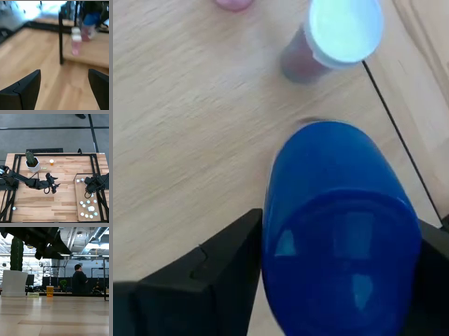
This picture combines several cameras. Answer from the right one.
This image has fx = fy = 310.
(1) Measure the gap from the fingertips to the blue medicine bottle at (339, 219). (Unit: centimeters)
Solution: 3.9 cm
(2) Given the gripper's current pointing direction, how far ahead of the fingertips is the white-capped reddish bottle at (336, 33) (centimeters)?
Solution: 1.2 cm
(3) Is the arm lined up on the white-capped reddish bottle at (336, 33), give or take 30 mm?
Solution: nope
